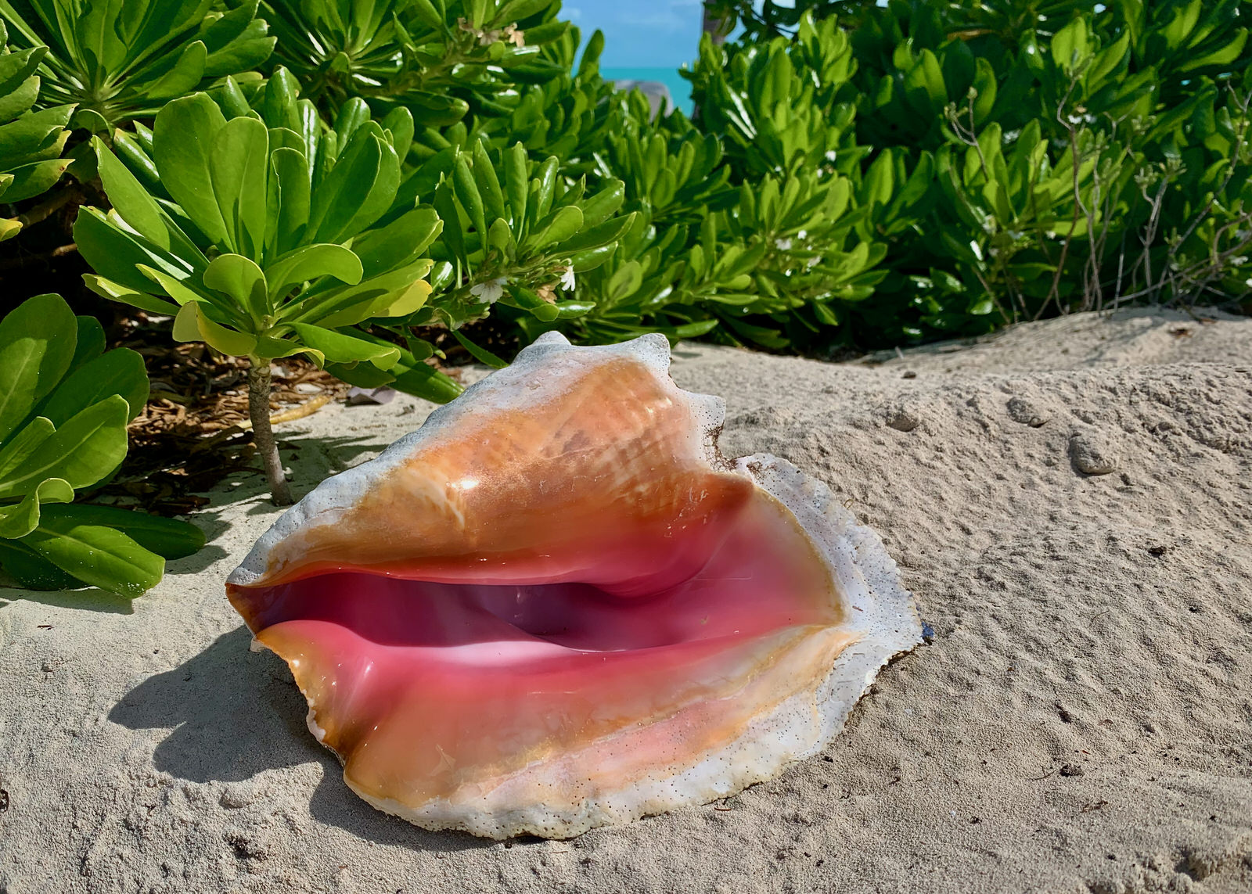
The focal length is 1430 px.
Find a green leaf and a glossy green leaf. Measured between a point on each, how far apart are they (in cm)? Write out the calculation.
Green leaf: pixel (135, 527), depth ≈ 50.9 cm
Glossy green leaf: pixel (95, 554), depth ≈ 48.8 cm
Offset across the image ≈ 1.0 cm
Depth offset = 50.9 - 48.8 = 2.1 cm
Distance = √(offset across the image² + depth offset²) = √(1.0² + 2.1²) = 2.3 cm
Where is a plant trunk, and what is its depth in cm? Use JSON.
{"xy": [266, 431], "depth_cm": 54.3}
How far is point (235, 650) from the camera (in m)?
0.479
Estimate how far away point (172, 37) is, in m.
0.546
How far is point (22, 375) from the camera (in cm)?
48.7
